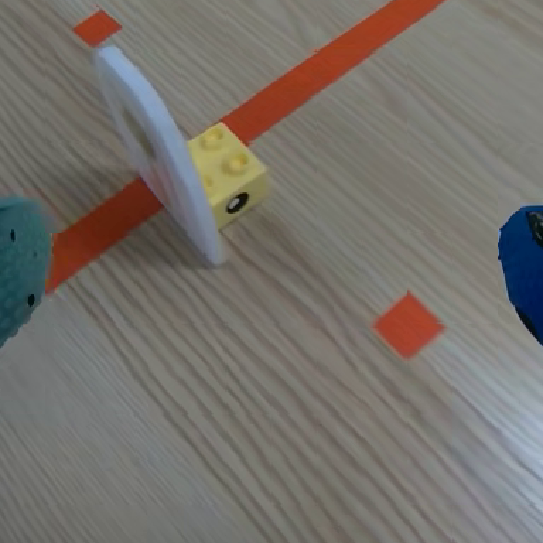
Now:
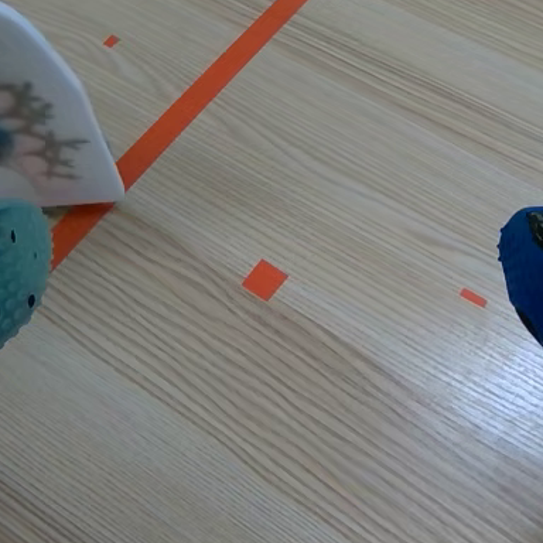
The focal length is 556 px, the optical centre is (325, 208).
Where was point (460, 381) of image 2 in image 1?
out of view
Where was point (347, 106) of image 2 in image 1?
out of view
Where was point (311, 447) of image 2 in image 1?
out of view
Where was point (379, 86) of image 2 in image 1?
out of view
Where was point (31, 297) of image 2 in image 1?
on the gripper
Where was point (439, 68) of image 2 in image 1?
out of view
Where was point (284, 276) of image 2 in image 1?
[440, 327]
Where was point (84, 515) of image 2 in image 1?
out of view
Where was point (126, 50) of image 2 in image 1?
out of view
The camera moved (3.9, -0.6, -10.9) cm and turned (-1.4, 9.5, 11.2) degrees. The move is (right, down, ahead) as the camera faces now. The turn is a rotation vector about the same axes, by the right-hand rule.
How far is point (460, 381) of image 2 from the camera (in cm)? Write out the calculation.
Same point in image 1: out of view, so can't triangulate
Estimated depth ≈ 29.5 cm
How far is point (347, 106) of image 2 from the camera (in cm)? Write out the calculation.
Same point in image 1: out of view, so can't triangulate
Estimated depth ≈ 37.7 cm
